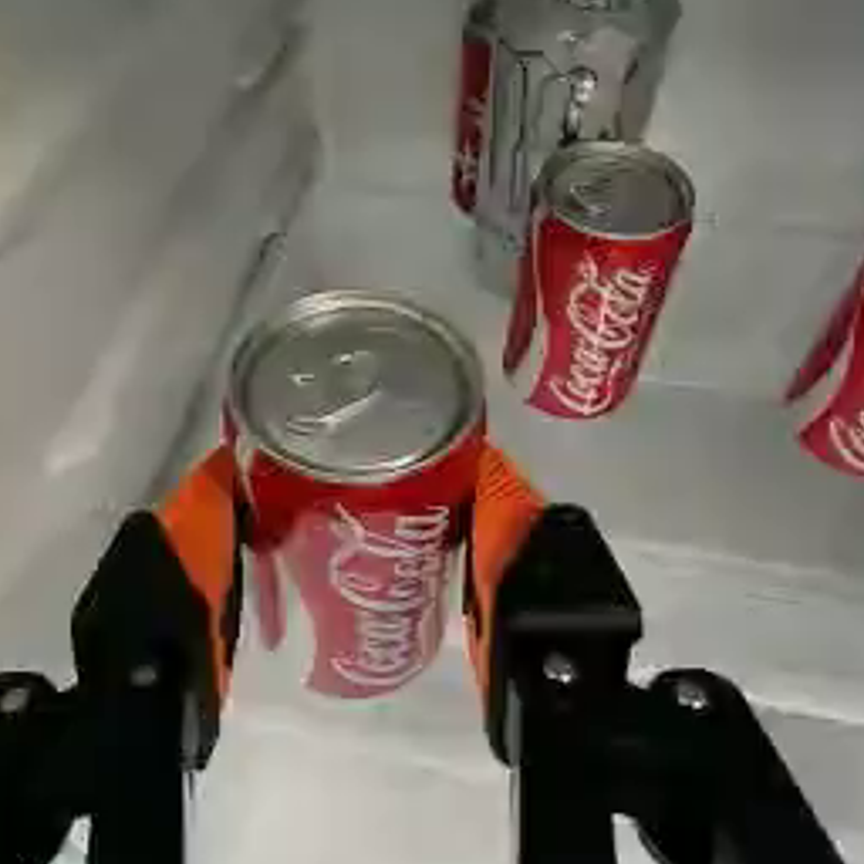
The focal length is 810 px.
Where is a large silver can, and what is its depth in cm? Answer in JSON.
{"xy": [588, 11], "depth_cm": 27.6}
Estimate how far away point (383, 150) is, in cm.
44.9
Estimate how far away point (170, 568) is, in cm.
14.3
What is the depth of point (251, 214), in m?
0.374
